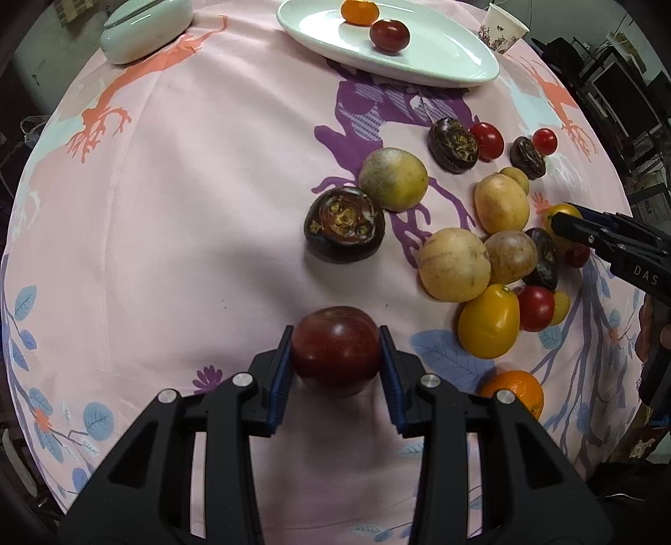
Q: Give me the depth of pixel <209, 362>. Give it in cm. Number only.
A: 12.2
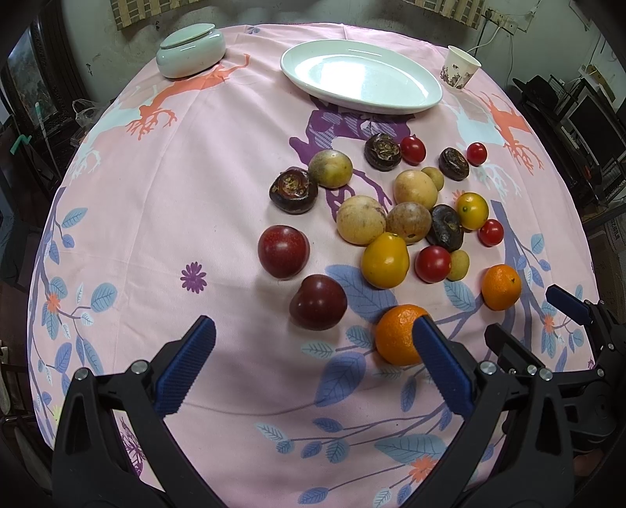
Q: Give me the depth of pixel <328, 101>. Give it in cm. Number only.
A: 26.0
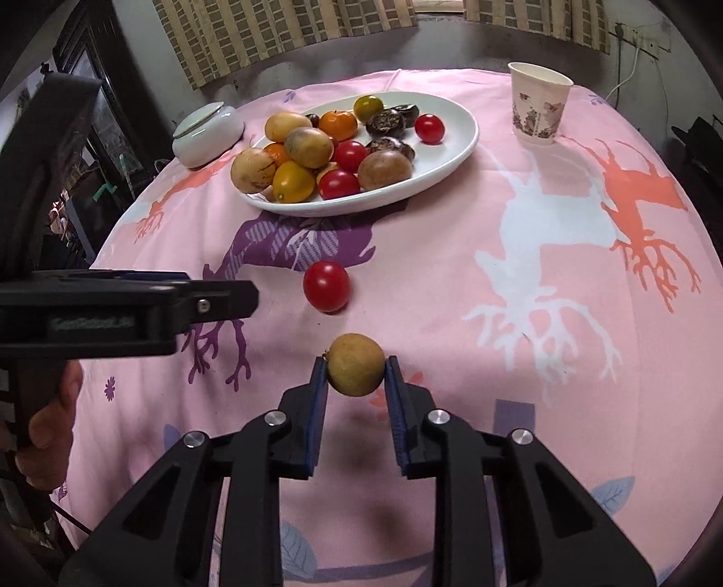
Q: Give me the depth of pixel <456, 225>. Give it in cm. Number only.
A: 19.2
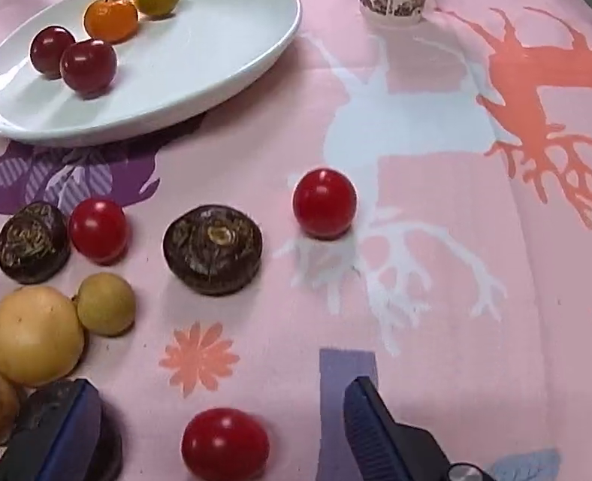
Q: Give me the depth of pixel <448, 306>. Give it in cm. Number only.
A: 19.7
